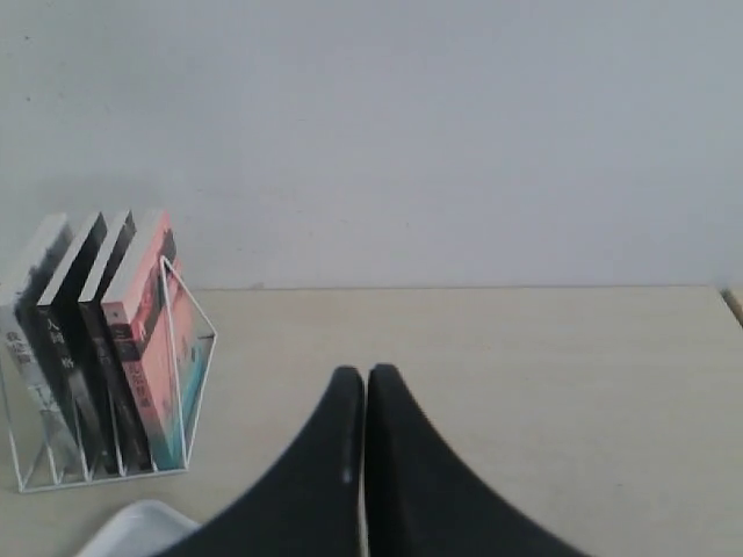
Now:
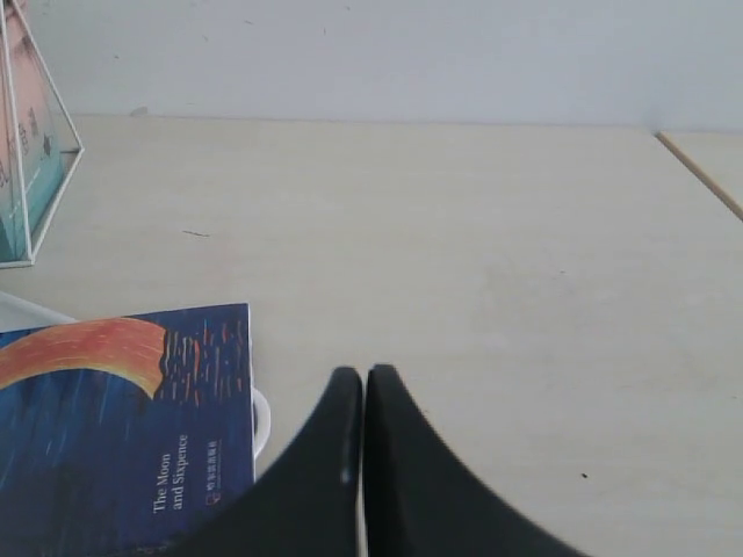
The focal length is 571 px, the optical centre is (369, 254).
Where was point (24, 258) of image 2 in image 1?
[181, 465]
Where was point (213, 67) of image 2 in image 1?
[315, 254]
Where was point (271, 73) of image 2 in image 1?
[363, 256]
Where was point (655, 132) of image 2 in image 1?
[722, 290]
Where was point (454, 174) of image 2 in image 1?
[524, 355]
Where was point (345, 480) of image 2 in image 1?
on the gripper
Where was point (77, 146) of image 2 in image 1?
[212, 333]
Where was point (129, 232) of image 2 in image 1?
[256, 432]
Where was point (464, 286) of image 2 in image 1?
[530, 498]
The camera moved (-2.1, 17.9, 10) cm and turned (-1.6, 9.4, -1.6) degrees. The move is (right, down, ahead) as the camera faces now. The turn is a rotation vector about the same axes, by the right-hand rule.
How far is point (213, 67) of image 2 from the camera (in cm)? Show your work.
In image 1: (315, 254)
Lens distortion: small
With the camera's turn undone = (315, 254) rotated by (1.6, -9.4, 1.6) degrees = (218, 235)
Disparity in y = 235 − 67 = 168 px
Pixels from centre = 235 − 254 = -19 px
Depth = (focal length × move down − pixels from centre × move ahead) ÷ disparity = (571 × 17.9 − (-19) × 10) ÷ 168 = (10220.9 − (-190)) ÷ 168 = 10410.9 ÷ 168 = 62.0 cm
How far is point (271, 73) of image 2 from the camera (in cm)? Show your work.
In image 1: (363, 256)
Lens distortion: small
With the camera's turn undone = (363, 256) rotated by (1.6, -9.4, 1.6) degrees = (268, 238)
Disparity in y = 238 − 73 = 165 px
Pixels from centre = 238 − 254 = -16 px
Depth = (focal length × move down − pixels from centre × move ahead) ÷ disparity = (571 × 17.9 − (-16) × 10) ÷ 165 = (10220.9 − (-160)) ÷ 165 = 10380.9 ÷ 165 = 62.9 cm
